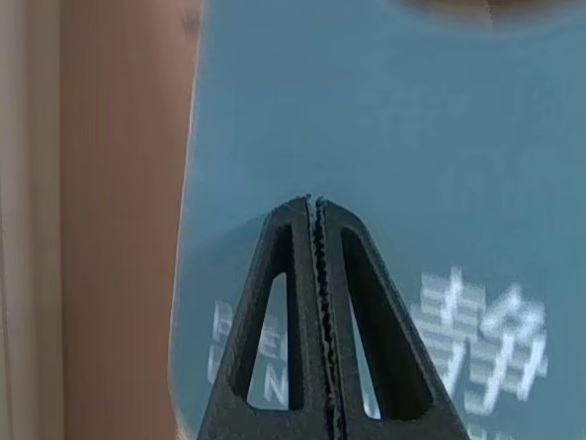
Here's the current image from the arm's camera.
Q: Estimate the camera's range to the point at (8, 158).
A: That's 47.4 centimeters.
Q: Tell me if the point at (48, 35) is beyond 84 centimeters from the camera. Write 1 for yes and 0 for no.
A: 0
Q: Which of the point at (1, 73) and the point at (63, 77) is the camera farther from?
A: The point at (63, 77) is further away.
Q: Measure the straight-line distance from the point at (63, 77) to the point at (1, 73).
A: 7.5 centimeters or so.
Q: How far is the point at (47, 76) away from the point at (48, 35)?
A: Around 3.2 centimeters, point to point.
